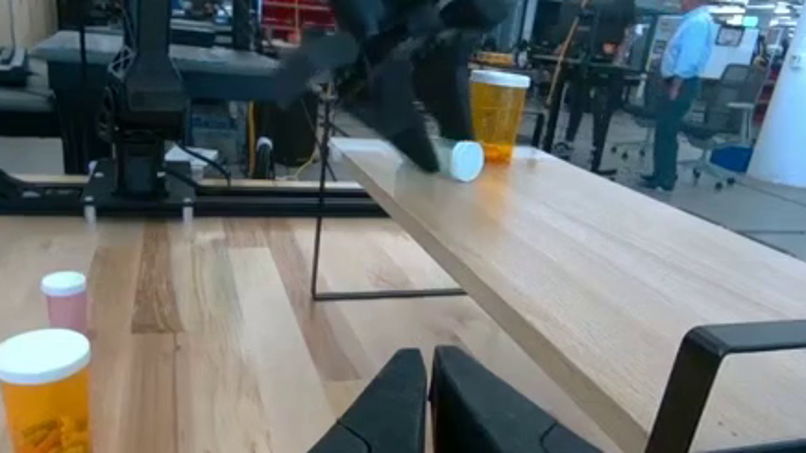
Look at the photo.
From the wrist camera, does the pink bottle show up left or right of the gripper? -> left
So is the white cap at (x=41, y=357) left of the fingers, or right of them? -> left
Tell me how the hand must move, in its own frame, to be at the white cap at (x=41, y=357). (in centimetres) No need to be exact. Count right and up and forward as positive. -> [-18, -9, 17]
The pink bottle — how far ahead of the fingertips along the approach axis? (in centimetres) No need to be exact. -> 27
